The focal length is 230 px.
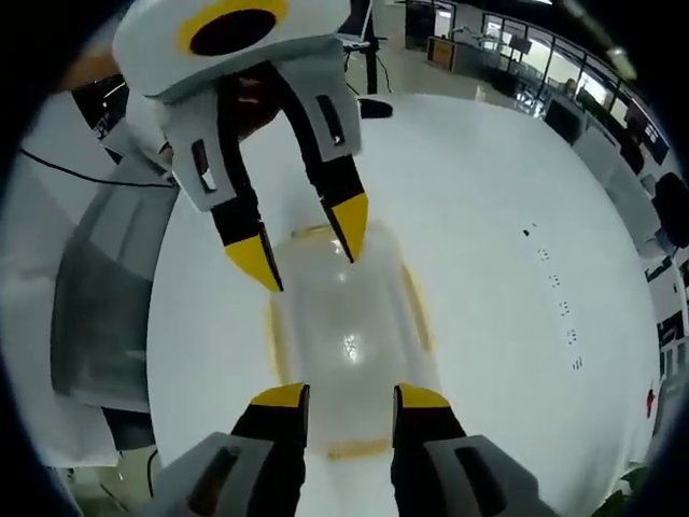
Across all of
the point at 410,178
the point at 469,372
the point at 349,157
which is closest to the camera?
the point at 349,157

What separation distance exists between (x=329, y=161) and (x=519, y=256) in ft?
0.929

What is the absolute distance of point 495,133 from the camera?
14.67 inches

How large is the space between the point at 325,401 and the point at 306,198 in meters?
0.258

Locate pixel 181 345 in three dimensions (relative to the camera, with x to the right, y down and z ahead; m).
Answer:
(-0.214, 0.091, 0.230)

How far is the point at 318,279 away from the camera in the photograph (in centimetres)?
25.2

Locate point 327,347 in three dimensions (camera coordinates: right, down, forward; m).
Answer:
(-0.018, 0.073, 0.221)

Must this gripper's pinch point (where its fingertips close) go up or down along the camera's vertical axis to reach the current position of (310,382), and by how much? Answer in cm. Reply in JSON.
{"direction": "down", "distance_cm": 5.2}

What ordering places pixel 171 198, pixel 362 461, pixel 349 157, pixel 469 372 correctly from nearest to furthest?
pixel 349 157, pixel 362 461, pixel 469 372, pixel 171 198

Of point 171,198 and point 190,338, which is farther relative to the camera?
point 171,198

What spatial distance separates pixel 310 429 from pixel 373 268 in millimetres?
185

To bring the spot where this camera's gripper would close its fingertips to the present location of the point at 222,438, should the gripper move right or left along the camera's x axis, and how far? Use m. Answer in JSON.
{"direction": "left", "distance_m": 0.049}

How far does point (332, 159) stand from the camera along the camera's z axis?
0.335 feet

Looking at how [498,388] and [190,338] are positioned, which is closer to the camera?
[498,388]

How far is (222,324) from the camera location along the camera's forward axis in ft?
0.781

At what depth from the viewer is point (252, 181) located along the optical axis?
337mm

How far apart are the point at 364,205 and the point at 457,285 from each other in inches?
6.66

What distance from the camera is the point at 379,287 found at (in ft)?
0.796

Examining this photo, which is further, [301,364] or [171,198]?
[171,198]

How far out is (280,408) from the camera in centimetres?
7.7

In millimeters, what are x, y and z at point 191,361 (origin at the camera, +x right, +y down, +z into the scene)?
(-192, 107, 220)

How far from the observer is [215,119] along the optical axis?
2.78 inches

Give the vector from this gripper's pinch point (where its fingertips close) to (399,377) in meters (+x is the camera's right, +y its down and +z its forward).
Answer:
(0.042, 0.045, 0.075)

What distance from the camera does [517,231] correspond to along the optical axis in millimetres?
259

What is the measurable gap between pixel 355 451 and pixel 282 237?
262 mm

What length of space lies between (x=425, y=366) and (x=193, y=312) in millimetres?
286

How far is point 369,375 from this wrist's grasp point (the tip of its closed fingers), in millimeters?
90
